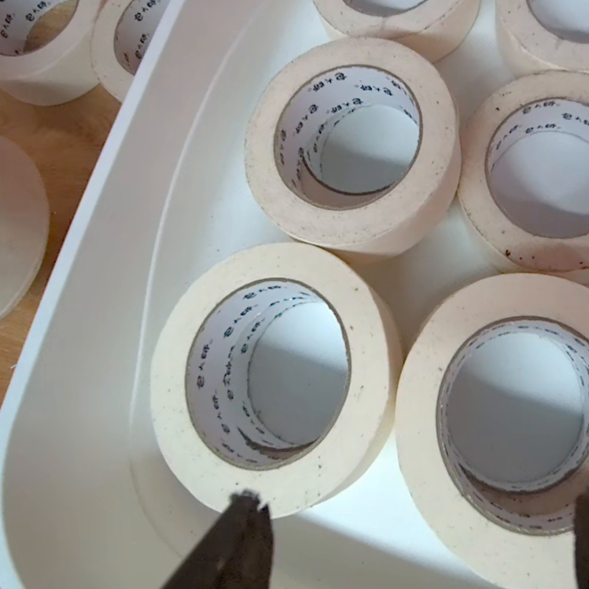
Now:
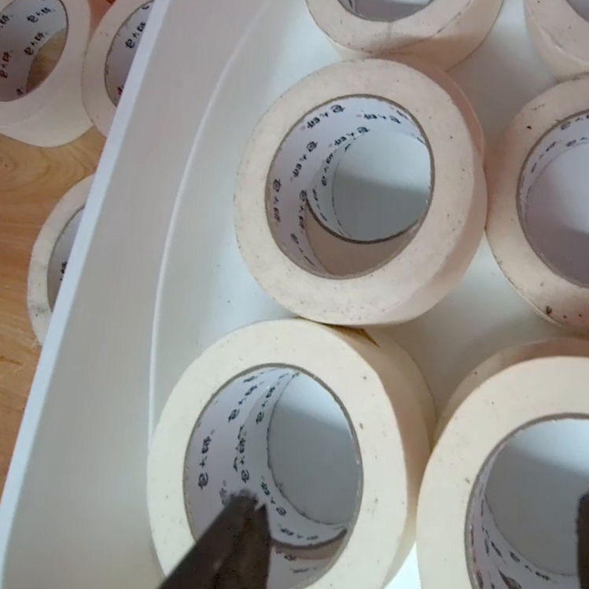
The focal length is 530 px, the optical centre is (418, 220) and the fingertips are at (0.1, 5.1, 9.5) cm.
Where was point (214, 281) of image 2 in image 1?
[207, 227]
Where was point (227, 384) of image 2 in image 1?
[230, 296]
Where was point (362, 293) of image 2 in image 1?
[356, 221]
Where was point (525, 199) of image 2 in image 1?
[491, 167]
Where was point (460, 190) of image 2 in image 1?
[443, 143]
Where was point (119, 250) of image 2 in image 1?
[131, 185]
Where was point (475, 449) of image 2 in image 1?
[447, 344]
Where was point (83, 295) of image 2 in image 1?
[97, 221]
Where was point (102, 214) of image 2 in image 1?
[121, 150]
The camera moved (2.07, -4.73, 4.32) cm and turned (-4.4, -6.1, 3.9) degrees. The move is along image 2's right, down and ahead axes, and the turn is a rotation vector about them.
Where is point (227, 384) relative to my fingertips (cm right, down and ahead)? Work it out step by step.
Same point in image 1: (230, 296)
Lens distortion: small
Corrected for the turn = (230, 296) rotated by (4.4, 6.1, -3.9) degrees = (297, 263)
Shift in y = 263 - 384 = -121 px
Pixels from centre = 263 - 220 = 43 px
Depth = (focal length * move down - pixels from centre * move ahead) / shift = (530 * (-4.73) - 43 * 4.32) / (-121) = (-2506.9 - 185.76) / (-121) = -2692.66 / (-121) = 22.3 cm
Right of the camera ≈ -8.0 cm
Down from the camera ≈ 6.5 cm
Offset = (right, down, depth) - fingertips = (-8.0, 6.5, 22.3) - (0.1, 5.1, 9.5) = (-8.1, 1.4, 12.8) cm
If I closed now, would that point be between the fingertips? no
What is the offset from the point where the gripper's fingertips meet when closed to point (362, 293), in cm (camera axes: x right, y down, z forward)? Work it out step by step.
Same point in image 1: (356, 221)
Lens distortion: small
Corrected for the turn = (356, 221) rotated by (4.4, 6.1, -3.9) degrees = (411, 183)
Shift in y = 183 - 293 = -110 px
Pixels from centre = 183 - 220 = -37 px
Depth = (focal length * move down - pixels from centre * move ahead) / shift = (530 * (-4.73) - (-37) * 4.32) / (-110) = (-2506.9 - (-159.84)) / (-110) = -2347.06 / (-110) = 21.3 cm
Right of the camera ≈ -2.3 cm
Down from the camera ≈ 2.7 cm
Offset = (right, down, depth) - fingertips = (-2.3, 2.7, 21.3) - (0.1, 5.1, 9.5) = (-2.4, -2.4, 11.8) cm
If I closed now, would that point be between the fingertips? no
